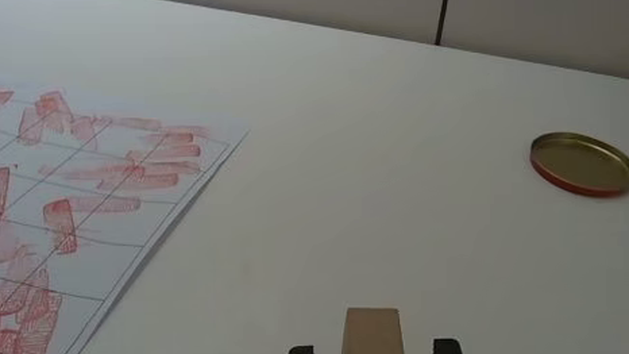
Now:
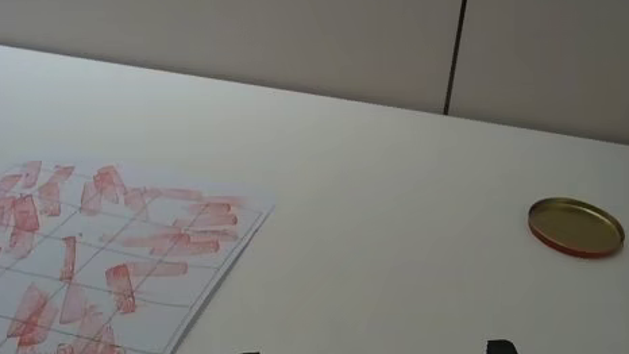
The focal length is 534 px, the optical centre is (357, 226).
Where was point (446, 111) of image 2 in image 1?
[438, 41]
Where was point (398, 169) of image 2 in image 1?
[385, 100]
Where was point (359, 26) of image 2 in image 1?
out of view
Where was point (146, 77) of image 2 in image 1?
[103, 0]
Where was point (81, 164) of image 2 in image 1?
[22, 88]
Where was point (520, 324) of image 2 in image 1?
[522, 268]
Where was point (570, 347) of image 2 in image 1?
[578, 294]
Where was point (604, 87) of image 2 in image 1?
[613, 14]
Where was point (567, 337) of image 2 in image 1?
[575, 282]
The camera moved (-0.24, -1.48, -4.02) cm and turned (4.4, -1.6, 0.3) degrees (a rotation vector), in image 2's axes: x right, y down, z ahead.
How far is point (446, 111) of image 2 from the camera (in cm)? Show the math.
Match in image 1: (438, 41)
Lens distortion: small
Without the rotation = (438, 41) rotated by (-4.4, 1.6, -0.3) degrees = (450, 85)
Shift in y = 85 - 111 = -26 px
Pixels from centre = 85 - 226 = -141 px
Depth = (focal length * move down - pixels from centre * move ahead) / shift = (534 * (-1.48) - (-141) * (-4.02)) / (-26) = (-790.32 - 566.82) / (-26) = -1357.14 / (-26) = 52.2 cm
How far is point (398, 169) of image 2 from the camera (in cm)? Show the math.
Match in image 1: (385, 100)
Lens distortion: small
Without the rotation = (385, 100) rotated by (-4.4, 1.6, -0.3) degrees = (399, 142)
Shift in y = 142 - 169 = -27 px
Pixels from centre = 142 - 226 = -84 px
Depth = (focal length * move down - pixels from centre * move ahead) / shift = (534 * (-1.48) - (-84) * (-4.02)) / (-27) = (-790.32 - 337.68) / (-27) = -1128 / (-27) = 41.8 cm
